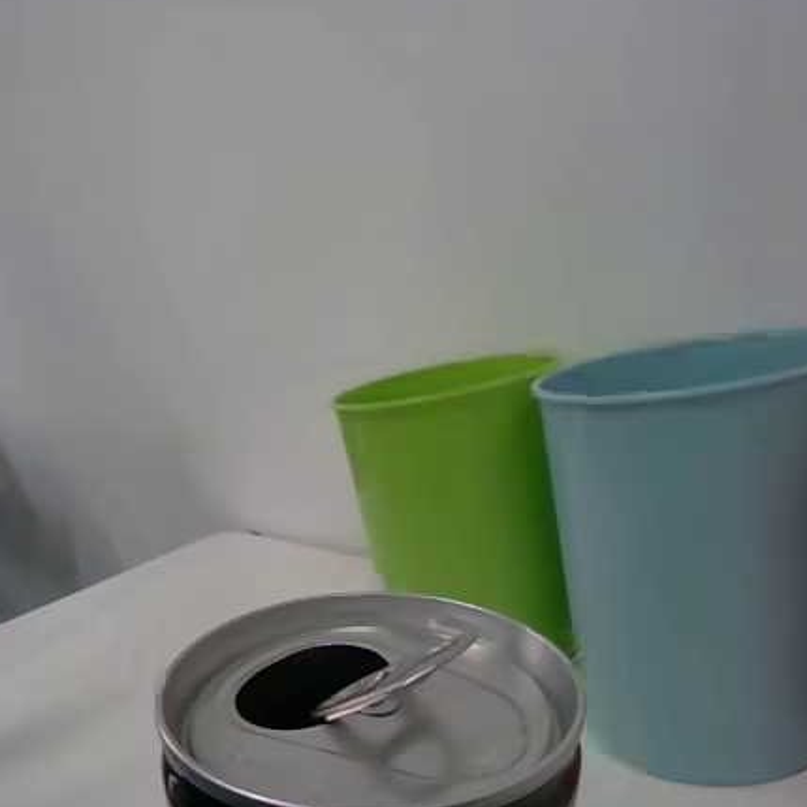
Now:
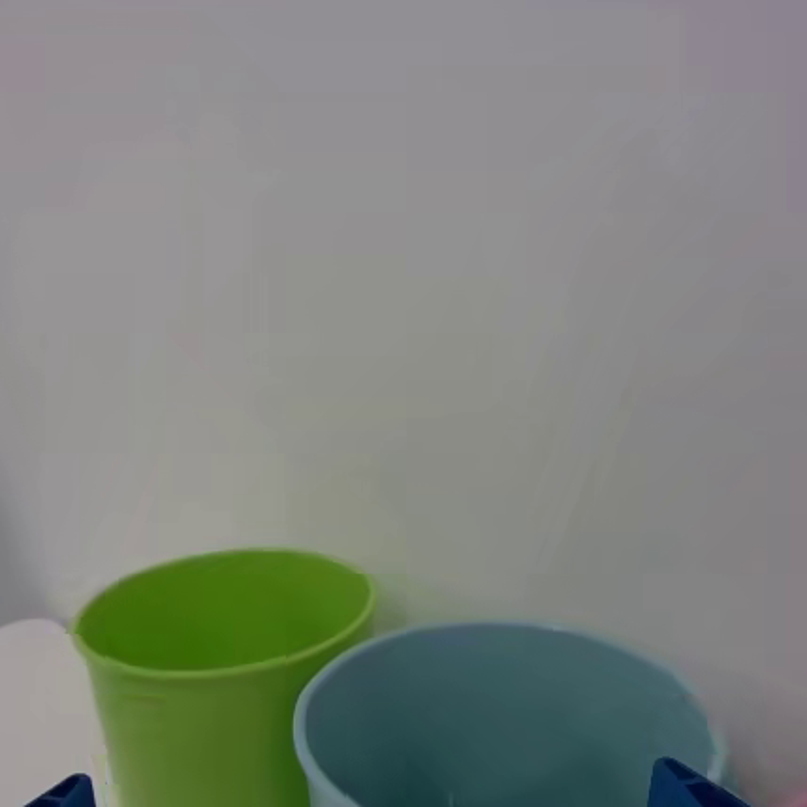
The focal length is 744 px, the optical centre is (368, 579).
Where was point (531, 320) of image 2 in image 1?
[665, 83]
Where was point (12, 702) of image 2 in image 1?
[224, 575]
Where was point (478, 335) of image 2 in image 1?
[621, 113]
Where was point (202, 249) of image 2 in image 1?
[367, 125]
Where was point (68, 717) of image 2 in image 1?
[275, 576]
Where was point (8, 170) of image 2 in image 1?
[179, 118]
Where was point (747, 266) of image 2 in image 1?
out of view
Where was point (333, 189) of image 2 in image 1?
[483, 32]
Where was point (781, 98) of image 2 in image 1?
out of view
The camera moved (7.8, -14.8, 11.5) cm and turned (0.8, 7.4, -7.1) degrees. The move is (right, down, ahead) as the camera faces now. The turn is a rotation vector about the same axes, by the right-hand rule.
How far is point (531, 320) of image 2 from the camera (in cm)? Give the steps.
Same point in image 1: (665, 83)
Lens distortion: too large to triangulate
Depth ~ 34.6 cm
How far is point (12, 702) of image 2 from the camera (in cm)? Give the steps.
Same point in image 1: (224, 575)
Lens distortion: small
Corrected for the turn = (224, 575) rotated by (-0.8, -7.4, 7.1) degrees = (122, 561)
Parallax in y = 561 - 702 = -141 px
Pixels from centre = 561 - 579 = -18 px
Depth = (focal length * move down - pixels from centre * move ahead) / parallax = (744 * (-14.8) - (-18) * 11.5) / (-141) = (-11011.2 - (-207)) / (-141) = -10804.2 / (-141) = 76.6 cm
